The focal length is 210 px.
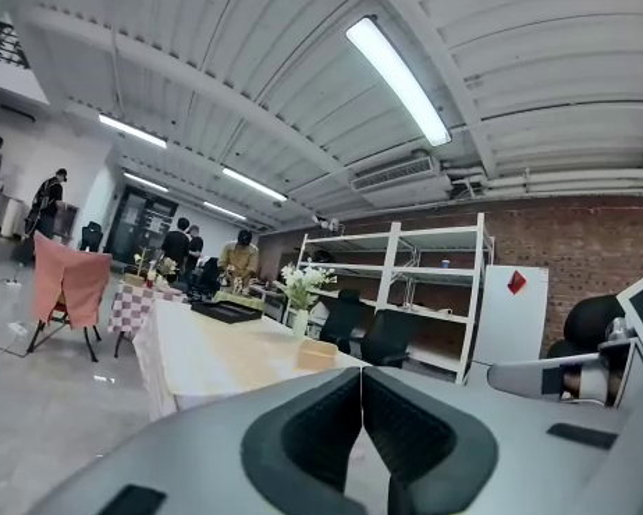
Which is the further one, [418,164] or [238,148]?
[238,148]

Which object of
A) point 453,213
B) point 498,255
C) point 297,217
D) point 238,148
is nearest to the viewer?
point 498,255

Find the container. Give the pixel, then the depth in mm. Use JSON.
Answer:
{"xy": [318, 357], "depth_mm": 543}

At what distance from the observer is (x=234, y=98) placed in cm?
205.0

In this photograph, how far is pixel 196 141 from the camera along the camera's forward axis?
3231 millimetres

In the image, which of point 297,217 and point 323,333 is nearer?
point 323,333

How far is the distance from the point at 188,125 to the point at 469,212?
14.052ft

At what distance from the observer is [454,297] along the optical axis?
2130 mm

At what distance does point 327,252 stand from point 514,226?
9.532 feet

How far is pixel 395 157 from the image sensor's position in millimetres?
2504

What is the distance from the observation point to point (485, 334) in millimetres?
1316

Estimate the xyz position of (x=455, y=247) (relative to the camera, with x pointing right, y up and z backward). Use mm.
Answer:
(1565, 137, -2157)

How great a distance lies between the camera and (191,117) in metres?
2.638

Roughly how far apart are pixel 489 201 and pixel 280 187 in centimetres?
374.5

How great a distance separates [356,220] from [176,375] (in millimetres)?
3797

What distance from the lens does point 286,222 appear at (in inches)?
227.35

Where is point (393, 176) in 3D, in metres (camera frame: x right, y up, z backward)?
(0.884, 1.051, -2.483)

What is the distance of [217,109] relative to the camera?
7.941ft
